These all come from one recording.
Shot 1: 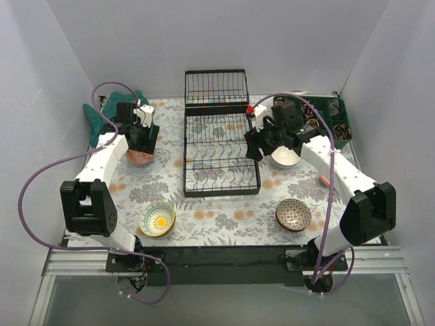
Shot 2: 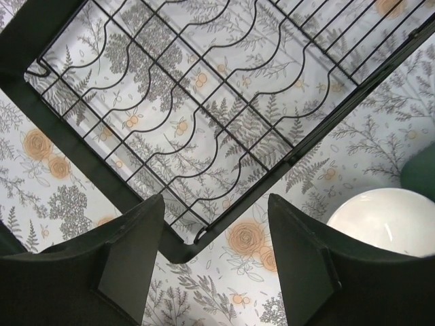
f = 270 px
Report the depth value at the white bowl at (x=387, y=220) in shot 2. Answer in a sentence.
The white bowl at (x=387, y=220) in shot 2 sits about 0.295 m away.
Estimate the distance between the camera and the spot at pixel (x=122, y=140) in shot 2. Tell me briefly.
It's 0.316 m away.
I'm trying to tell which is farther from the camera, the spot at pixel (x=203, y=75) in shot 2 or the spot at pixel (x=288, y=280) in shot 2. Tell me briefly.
Looks like the spot at pixel (x=203, y=75) in shot 2.
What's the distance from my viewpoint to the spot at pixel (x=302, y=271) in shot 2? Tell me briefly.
It's about 0.088 m away.
